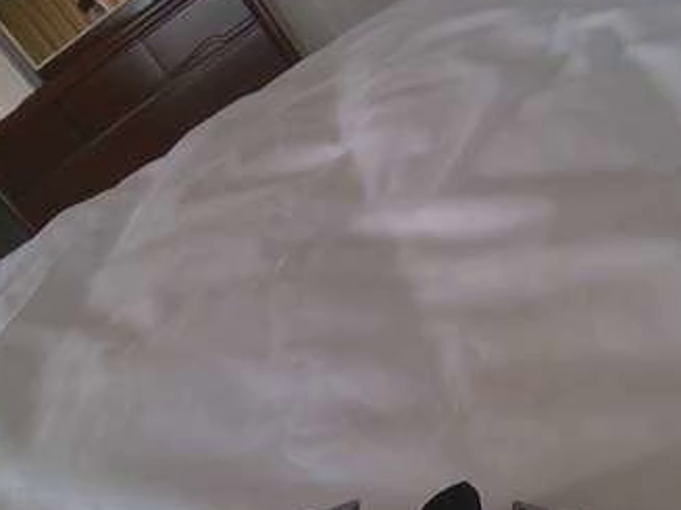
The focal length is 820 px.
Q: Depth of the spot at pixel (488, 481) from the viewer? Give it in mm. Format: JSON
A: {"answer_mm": 230}
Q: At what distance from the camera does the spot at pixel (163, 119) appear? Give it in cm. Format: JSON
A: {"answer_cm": 291}
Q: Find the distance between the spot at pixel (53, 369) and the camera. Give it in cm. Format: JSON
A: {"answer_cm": 59}
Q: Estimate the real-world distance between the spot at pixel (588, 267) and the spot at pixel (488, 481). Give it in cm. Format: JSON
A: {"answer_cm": 9}
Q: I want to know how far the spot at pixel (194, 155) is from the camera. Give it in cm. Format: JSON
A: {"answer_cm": 105}
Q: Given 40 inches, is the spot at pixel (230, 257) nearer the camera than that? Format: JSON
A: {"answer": true}
